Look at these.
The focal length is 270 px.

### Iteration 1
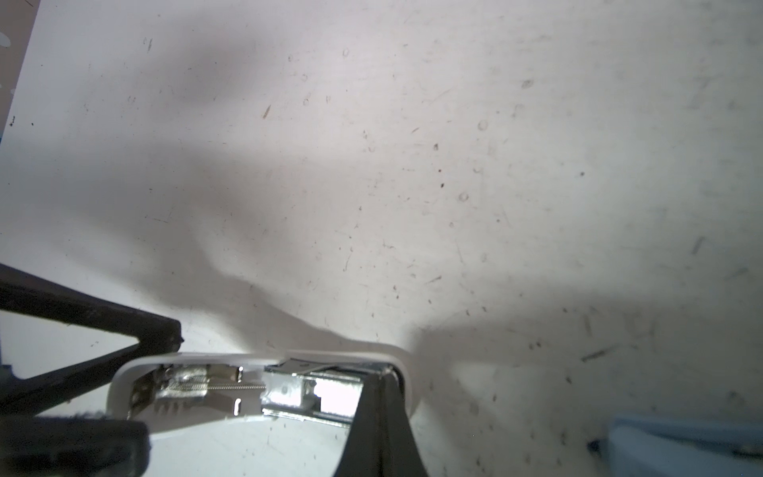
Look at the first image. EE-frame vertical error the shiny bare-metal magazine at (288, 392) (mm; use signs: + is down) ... 15

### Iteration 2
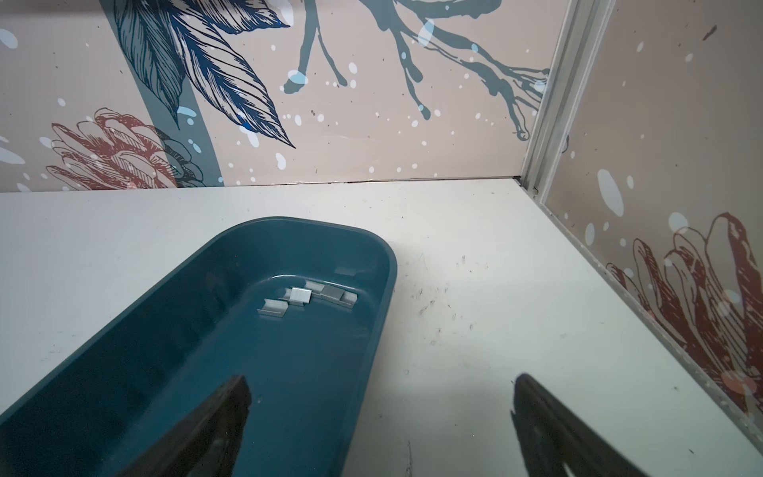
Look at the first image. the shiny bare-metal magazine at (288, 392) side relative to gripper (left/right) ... left
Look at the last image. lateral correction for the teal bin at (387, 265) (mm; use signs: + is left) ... -8
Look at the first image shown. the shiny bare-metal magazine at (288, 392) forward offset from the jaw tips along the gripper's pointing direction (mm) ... 9
